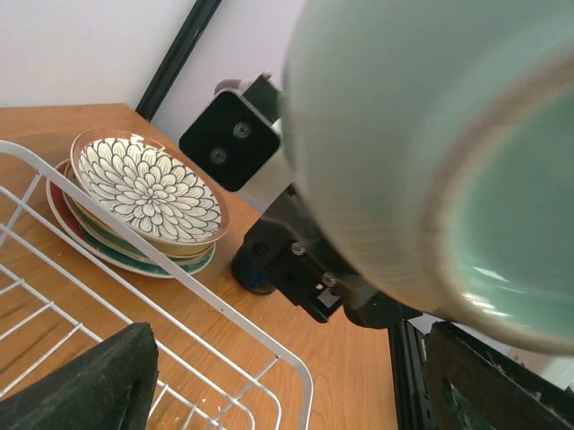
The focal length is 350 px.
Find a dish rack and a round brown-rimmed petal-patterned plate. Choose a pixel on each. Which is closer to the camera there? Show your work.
Dish rack: at (282, 354), depth: about 28.6 cm
Round brown-rimmed petal-patterned plate: at (146, 185), depth: about 46.2 cm
Depths: 28.6 < 46.2
Answer: dish rack
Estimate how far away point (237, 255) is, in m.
0.52
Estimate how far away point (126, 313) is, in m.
0.35
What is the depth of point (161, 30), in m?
0.65
